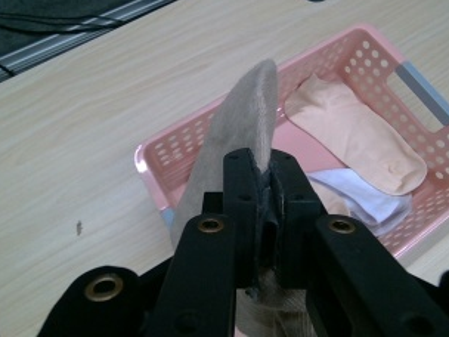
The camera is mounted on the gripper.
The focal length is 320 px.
Taking x to grow rightward, would the offset dx = x_centre - x_object for the tan sock at (325, 110) be positive or negative?
negative

The tan sock at (325, 110) would fall on which page of a book spread, right or left, if the image is printed mirrored?
left

Where would you grab the pink basket at (356, 58), its left or right side, to pull it in toward the middle of the image?
left

Moving the pink basket at (356, 58) which way, left or right, would make it more off-centre in the picture?
right

